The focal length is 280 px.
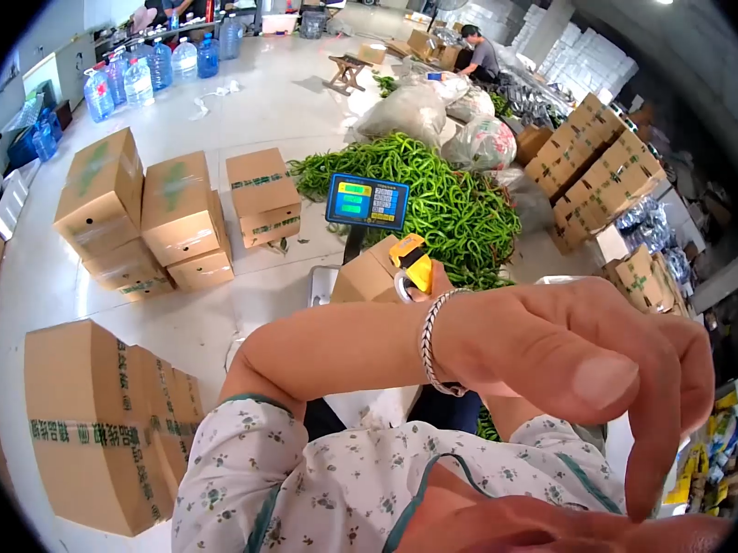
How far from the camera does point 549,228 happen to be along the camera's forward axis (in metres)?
1.465

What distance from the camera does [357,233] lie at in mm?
952

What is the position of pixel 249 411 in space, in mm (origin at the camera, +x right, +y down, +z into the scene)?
(-89, 99, 179)

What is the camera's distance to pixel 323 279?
0.939 metres

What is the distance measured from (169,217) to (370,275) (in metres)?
0.552

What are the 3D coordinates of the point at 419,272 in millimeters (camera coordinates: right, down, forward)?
(99, -8, 555)

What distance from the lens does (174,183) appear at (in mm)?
611

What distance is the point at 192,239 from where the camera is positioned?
0.704m

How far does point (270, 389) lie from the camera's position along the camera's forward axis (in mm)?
212

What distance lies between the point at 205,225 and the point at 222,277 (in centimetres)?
26.4

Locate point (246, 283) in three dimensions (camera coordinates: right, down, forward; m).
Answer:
(-0.433, 0.024, 0.939)

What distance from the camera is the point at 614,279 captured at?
3.514 ft

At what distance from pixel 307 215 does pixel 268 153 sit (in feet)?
1.044

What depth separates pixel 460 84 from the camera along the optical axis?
6.204 ft

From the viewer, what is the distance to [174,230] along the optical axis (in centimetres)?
63.1
